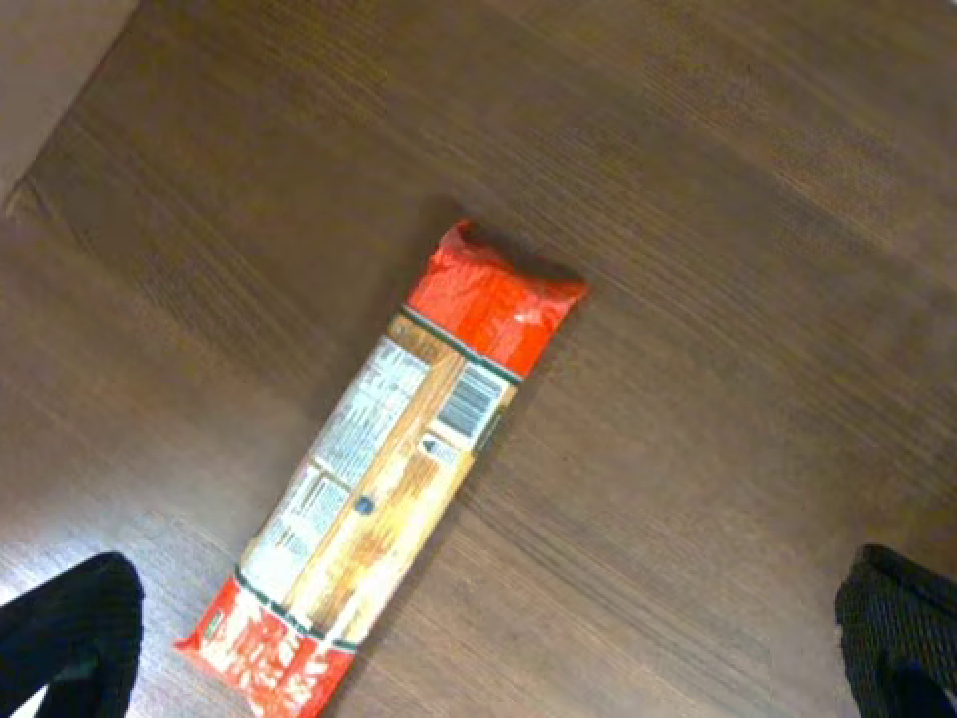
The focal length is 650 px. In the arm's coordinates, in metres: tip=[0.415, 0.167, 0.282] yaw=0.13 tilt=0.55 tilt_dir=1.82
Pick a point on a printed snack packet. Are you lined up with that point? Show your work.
Printed snack packet: at (405, 431)
Going straight down, the gripper lands at: (550, 459)
Gap right in the image ≈ -0.081 m
Gap up in the image ≈ 0.017 m
Image right, in the arm's axes = (cos(yaw), sin(yaw)) = (cos(0.13), sin(0.13)) = (0.992, 0.130)
Image up, in the arm's axes = (-sin(yaw), cos(yaw)) = (-0.130, 0.992)
Move = gap right × image right + gap up × image up = -0.081 × (0.992, 0.130) + 0.017 × (-0.130, 0.992) = (-0.083, 0.006) m
Goal = tip + move = (0.415, 0.167) + (-0.083, 0.006) = (0.332, 0.173) m
Length of the move = √((-0.083)² + 0.006²) = 0.083 m
Lined up (within 0.02 m)? 0.083 ≥ 0.02, so no
